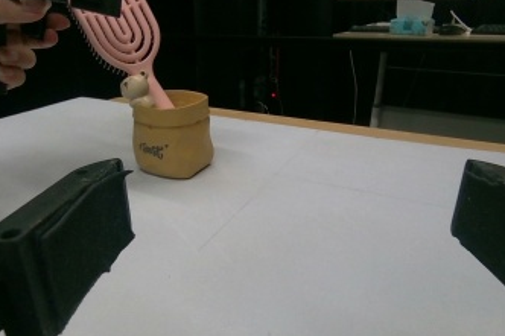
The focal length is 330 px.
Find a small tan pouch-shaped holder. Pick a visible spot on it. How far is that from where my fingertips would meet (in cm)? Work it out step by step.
Where the fingertips would meet: at (288, 186), depth ≈ 11.2 cm
Small tan pouch-shaped holder: at (172, 140), depth ≈ 32.2 cm
Ahead = object depth - fingertip depth = 32.2 - 11.2 = 21.0 cm
Right of the fingertips ≈ -9.6 cm
Down from the fingertips ≈ -2.9 cm
Total distance = √(ahead² + right² + down²) = √(21.0² + (-9.6)² + (-2.9)²) = 23.3 cm
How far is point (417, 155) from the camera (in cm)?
37.7
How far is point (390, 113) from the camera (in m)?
1.664
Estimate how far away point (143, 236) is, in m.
0.256
